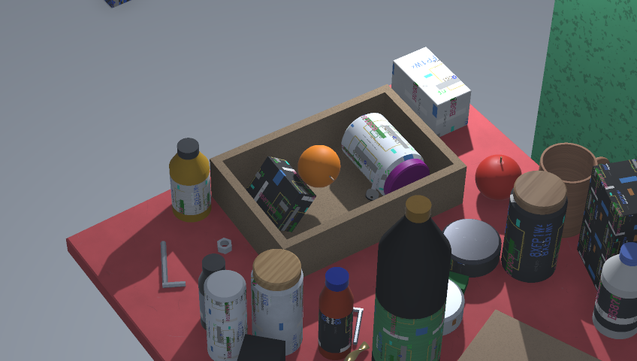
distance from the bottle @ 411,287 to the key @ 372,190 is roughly 0.4 m
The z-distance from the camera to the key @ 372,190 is 2.2 m.
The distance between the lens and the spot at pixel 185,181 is 2.2 m.
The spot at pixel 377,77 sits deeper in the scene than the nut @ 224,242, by 1.6 m.
